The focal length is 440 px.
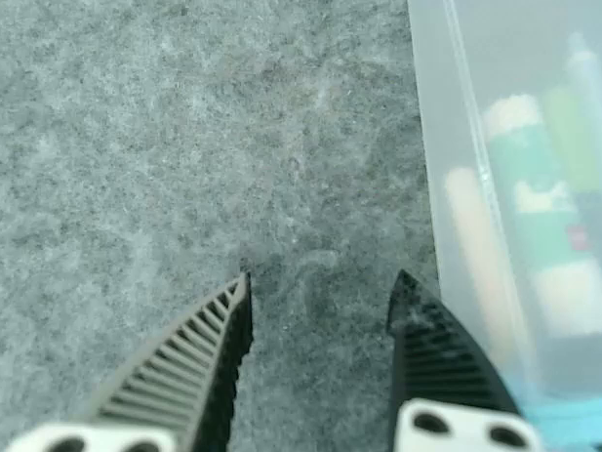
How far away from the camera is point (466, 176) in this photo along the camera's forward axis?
0.475 feet

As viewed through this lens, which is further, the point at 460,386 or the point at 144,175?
the point at 144,175

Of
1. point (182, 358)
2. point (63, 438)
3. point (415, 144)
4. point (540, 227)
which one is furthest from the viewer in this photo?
point (415, 144)

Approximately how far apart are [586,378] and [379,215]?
0.254ft

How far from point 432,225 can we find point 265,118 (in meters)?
0.07

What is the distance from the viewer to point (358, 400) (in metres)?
0.14

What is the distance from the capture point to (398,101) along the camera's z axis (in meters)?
0.16

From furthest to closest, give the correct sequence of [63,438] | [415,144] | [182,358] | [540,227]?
1. [415,144]
2. [540,227]
3. [182,358]
4. [63,438]

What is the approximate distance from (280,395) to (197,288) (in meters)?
0.04

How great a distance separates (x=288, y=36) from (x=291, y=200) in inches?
2.51

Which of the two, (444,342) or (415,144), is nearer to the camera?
(444,342)

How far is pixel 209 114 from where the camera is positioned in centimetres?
15.6

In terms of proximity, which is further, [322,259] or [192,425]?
[322,259]

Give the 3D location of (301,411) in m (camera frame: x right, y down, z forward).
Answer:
(0.000, 0.059, 0.141)

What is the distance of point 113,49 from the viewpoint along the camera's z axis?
0.540 feet

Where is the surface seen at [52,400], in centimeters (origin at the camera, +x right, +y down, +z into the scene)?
(-7.5, 5.3, 13.4)

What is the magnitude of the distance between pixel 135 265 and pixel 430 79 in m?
0.12

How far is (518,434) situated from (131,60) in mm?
164

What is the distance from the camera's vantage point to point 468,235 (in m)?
0.14

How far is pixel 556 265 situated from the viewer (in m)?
0.13

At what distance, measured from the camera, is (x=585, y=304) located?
0.13 m

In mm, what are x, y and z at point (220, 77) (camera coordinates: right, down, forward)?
(-29, -54, 160)

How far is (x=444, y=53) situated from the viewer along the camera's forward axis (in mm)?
165
